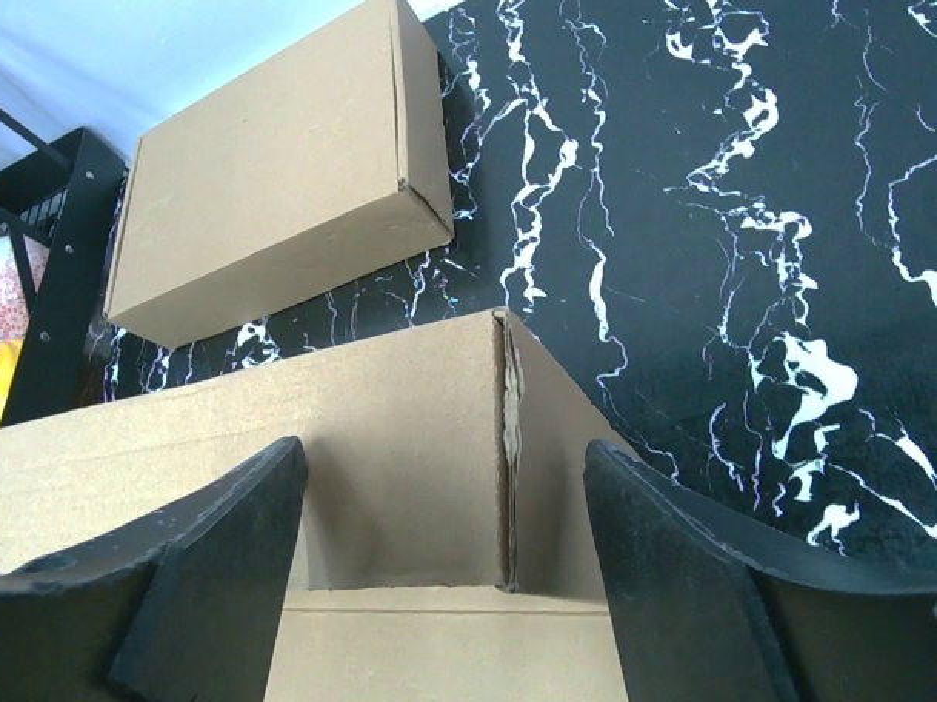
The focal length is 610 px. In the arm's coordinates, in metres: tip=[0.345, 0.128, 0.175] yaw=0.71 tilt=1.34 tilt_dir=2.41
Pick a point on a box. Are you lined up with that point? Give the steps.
Box: pixel (299, 180)
Going straight down, the gripper lands at: (443, 454)
Gap right in the image ≈ -0.155 m
Gap up in the image ≈ 0.229 m
Image right, in the arm's axes = (cos(yaw), sin(yaw)) = (cos(0.71), sin(0.71)) = (0.758, 0.652)
Image up, in the arm's axes = (-sin(yaw), cos(yaw)) = (-0.652, 0.758)
Move = gap right × image right + gap up × image up = -0.155 × (0.758, 0.652) + 0.229 × (-0.652, 0.758) = (-0.267, 0.073) m
Goal = tip + move = (0.345, 0.128) + (-0.267, 0.073) = (0.078, 0.201) m
Length of the move = √((-0.267)² + 0.073²) = 0.277 m
Lined up (within 0.02 m)? 0.277 ≥ 0.02, so no
